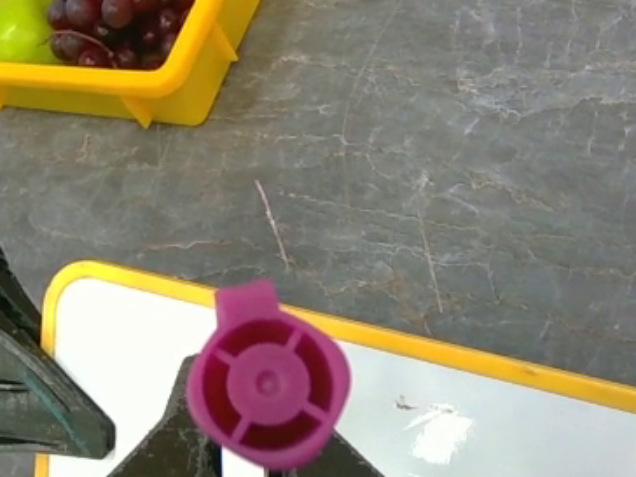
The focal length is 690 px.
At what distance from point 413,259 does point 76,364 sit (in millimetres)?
195

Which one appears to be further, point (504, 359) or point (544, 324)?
point (544, 324)

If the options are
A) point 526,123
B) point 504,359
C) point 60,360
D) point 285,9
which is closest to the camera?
point 504,359

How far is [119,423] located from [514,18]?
331 mm

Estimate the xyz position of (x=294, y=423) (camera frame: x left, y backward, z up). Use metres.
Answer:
(0.003, -0.076, -0.021)

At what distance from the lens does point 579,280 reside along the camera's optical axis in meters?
0.337

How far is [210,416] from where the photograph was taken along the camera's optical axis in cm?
7.4

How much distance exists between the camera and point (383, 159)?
1.324ft

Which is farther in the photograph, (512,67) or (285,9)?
(285,9)

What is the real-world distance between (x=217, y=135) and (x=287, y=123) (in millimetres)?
49

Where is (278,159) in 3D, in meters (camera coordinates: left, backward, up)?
(0.025, -0.427, 0.048)

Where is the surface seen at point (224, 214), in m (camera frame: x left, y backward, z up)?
(0.058, -0.419, 0.015)

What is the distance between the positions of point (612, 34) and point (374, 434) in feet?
0.983

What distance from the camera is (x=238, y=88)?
46.6 cm

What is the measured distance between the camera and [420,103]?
415 millimetres

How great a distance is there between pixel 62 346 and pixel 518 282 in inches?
8.68

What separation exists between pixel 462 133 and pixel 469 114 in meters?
0.013

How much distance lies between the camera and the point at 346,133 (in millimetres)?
420

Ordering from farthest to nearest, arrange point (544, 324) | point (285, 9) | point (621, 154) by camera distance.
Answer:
1. point (285, 9)
2. point (621, 154)
3. point (544, 324)

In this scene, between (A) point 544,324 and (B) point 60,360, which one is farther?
(A) point 544,324

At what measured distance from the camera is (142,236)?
1.411 ft

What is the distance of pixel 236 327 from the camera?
75 mm

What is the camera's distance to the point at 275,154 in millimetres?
429
